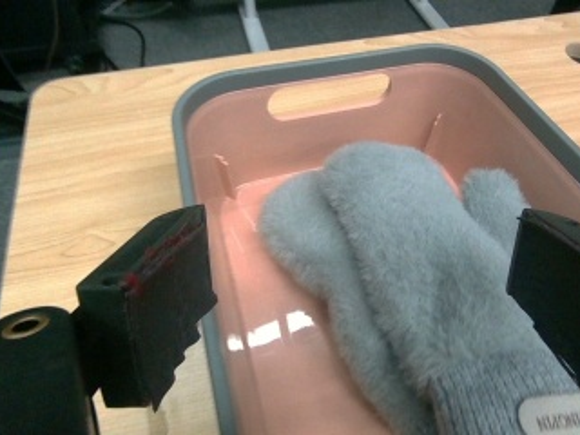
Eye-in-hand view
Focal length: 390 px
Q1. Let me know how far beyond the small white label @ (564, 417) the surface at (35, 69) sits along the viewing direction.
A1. 1358 mm

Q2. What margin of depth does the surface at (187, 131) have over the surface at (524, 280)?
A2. 138 mm

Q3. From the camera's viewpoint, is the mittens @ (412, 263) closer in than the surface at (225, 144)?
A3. yes

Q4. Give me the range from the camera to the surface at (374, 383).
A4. 192 mm

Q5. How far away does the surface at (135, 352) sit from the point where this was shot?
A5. 68 mm

